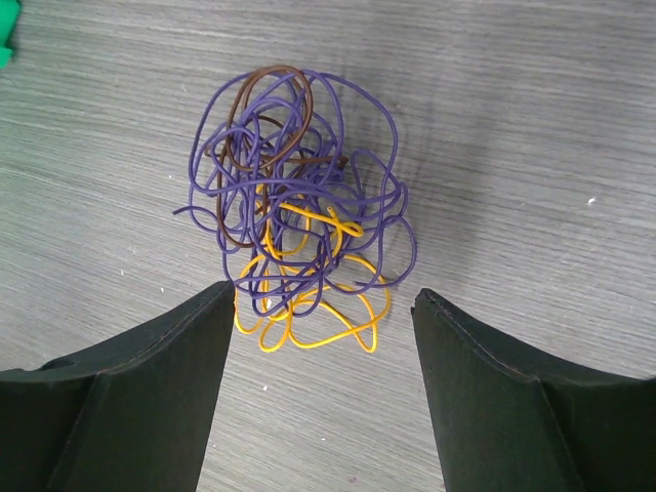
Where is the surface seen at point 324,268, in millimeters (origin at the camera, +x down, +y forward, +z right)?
(10, 185, -2)

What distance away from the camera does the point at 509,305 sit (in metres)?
0.192

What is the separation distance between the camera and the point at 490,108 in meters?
0.171

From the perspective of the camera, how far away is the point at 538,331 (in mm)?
191

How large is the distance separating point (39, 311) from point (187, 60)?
0.801 feet

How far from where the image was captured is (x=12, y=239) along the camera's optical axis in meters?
0.307

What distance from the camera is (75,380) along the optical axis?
2.30 inches

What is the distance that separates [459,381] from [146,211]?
222 millimetres

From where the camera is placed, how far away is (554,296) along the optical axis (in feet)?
0.603

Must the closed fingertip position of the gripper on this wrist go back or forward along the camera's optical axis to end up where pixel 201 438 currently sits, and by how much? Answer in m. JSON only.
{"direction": "back", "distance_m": 0.035}

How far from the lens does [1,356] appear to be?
0.360m

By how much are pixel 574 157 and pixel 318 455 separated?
22.7 centimetres

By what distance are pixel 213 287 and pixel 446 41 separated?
0.456ft

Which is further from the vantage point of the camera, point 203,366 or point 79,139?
point 79,139

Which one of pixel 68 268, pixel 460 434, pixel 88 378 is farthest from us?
pixel 68 268

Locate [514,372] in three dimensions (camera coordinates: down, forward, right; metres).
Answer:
(0.023, 0.071, 0.033)

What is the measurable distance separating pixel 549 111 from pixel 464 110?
1.33 inches

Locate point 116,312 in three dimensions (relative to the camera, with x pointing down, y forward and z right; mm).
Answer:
(48, 290, -155)

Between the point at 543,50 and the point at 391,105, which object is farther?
the point at 391,105

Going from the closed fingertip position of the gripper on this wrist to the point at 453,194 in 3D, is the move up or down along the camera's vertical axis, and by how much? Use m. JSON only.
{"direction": "up", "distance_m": 0.042}

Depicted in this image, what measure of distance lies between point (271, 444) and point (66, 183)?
0.226 meters

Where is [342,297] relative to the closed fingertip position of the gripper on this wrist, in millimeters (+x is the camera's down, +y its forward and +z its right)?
(11, 73, 10)

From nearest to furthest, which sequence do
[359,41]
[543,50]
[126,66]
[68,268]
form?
[543,50]
[359,41]
[126,66]
[68,268]

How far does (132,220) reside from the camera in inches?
10.21

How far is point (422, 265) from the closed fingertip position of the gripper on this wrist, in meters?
0.072

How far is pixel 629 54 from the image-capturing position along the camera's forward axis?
0.150 meters

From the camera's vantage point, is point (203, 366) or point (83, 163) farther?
point (83, 163)
